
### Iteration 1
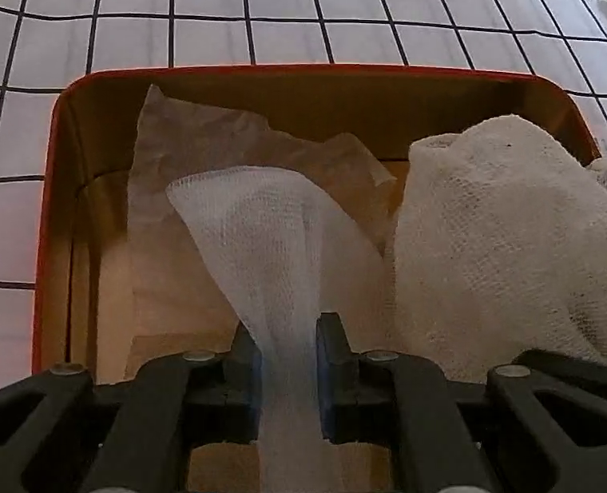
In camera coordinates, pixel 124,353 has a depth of 18.9 cm.
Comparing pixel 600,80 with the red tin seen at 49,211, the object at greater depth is pixel 600,80.
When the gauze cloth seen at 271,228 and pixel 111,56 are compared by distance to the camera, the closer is the gauze cloth seen at 271,228.
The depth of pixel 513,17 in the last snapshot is 31.8 cm.

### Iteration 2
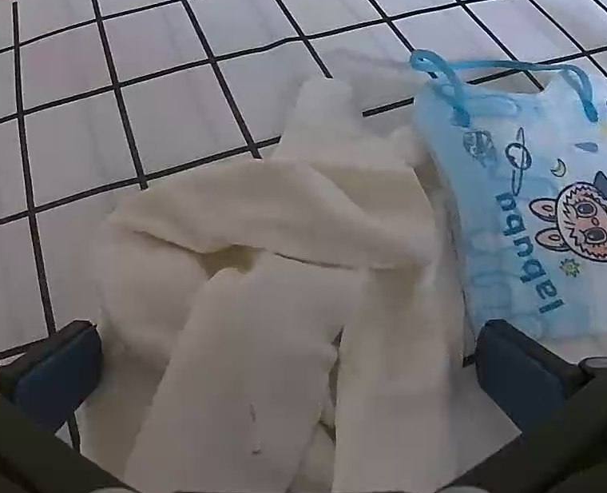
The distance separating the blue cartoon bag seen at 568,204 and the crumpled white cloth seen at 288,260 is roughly 8.9 cm.
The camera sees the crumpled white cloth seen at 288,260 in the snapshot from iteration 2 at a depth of 15.1 cm.

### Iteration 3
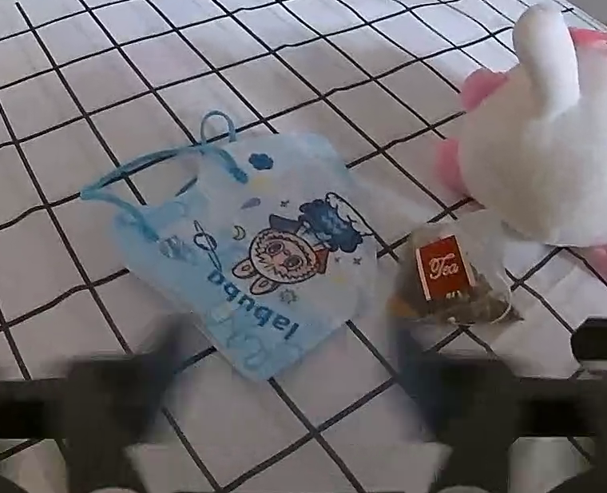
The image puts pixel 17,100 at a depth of 27.6 cm.
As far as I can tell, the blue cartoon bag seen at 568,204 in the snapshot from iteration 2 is 17.2 cm from the camera.

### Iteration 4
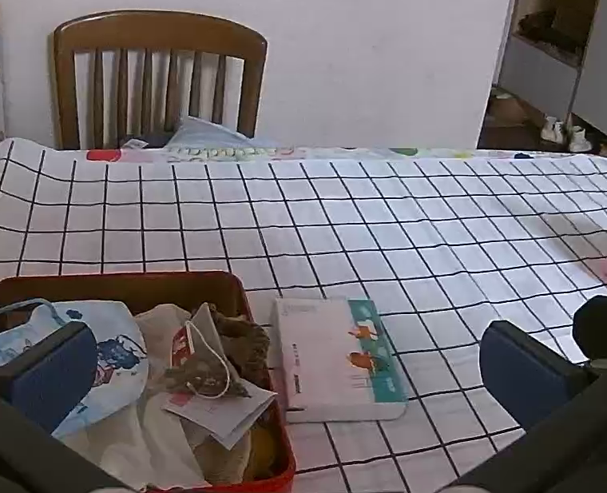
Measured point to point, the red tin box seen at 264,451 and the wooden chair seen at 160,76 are 106.1 cm apart.
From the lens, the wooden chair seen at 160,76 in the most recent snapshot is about 122.5 cm away.
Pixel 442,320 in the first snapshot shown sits 14.5 cm from the camera.
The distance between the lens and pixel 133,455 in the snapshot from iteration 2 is 12.0 cm.
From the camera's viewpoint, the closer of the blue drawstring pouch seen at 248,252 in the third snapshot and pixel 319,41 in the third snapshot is the blue drawstring pouch seen at 248,252 in the third snapshot.
